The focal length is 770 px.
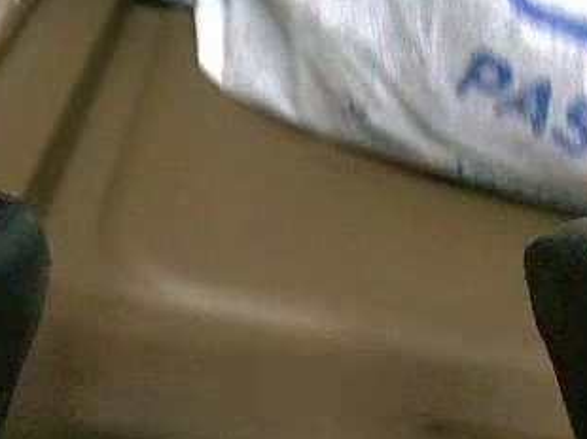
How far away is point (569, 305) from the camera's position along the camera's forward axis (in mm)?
96

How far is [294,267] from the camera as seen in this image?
175 millimetres

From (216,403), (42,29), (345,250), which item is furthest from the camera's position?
(42,29)

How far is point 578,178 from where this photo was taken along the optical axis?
0.211 m

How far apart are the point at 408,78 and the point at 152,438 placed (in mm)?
120

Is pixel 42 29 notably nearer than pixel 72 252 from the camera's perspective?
No

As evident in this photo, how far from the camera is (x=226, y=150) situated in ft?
0.702

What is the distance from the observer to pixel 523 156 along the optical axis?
0.209 m

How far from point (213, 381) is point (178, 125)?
100mm

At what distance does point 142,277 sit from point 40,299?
0.057 metres

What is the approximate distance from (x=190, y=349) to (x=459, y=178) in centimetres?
11.5

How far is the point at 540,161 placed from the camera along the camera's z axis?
209mm

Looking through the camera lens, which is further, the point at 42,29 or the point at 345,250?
the point at 42,29

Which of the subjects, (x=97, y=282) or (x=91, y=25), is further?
(x=91, y=25)

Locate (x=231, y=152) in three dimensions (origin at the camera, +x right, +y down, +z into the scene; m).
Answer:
(-0.018, -0.019, 0.214)

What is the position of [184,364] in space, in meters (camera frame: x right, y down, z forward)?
(-0.020, 0.027, 0.141)

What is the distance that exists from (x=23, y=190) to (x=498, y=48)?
11.9 cm

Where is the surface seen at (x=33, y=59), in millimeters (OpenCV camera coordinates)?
(-74, -46, 210)

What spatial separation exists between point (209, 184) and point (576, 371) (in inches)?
4.66

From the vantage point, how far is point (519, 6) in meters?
0.185

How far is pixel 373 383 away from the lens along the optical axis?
0.486 feet

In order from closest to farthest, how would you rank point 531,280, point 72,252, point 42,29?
point 531,280, point 72,252, point 42,29

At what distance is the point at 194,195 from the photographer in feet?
0.624
